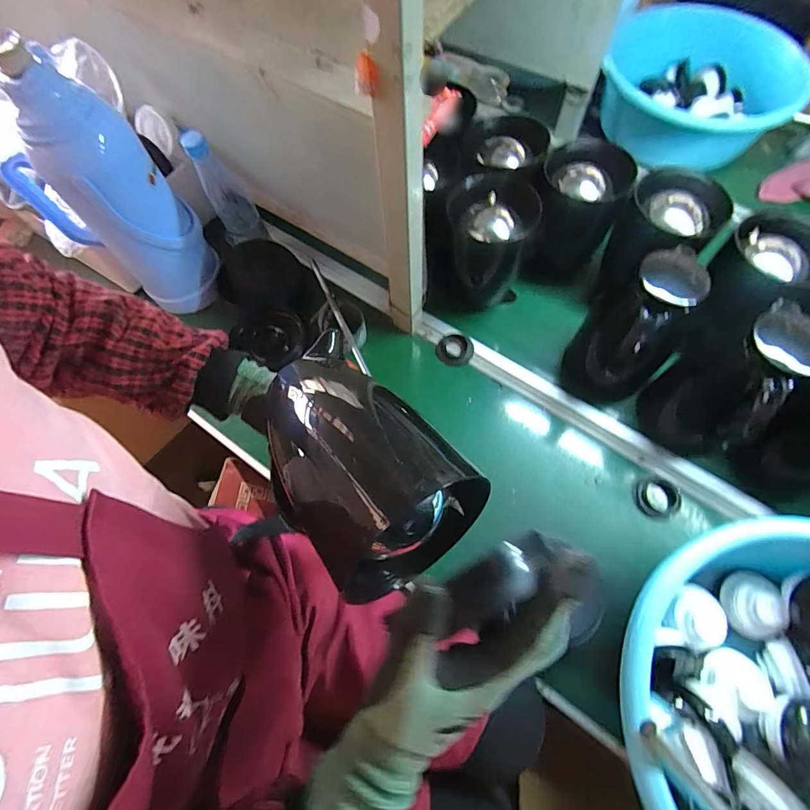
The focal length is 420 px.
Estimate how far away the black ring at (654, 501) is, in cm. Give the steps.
Edges: (633, 498), (681, 498)
Actual span ≈ 6.7 cm
Apparent span = 681 - 633 = 48 px
Distance from the camera = focal length × actual span / apparent span = 420 × 6.7 / 48 = 58.6 cm
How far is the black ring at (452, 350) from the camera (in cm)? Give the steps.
Edges: (434, 350), (474, 350)
Actual span ≈ 6.6 cm
Apparent span = 474 - 434 = 40 px
Distance from the camera = focal length × actual span / apparent span = 420 × 6.6 / 40 = 69.3 cm
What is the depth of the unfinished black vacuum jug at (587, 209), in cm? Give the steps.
Edges: (624, 150), (553, 275)
Actual span ≈ 23.7 cm
Apparent span = √((624 - 553)² + (275 - 150)²) = 144 px
Distance from the camera = focal length × actual span / apparent span = 420 × 23.7 / 144 = 69.1 cm
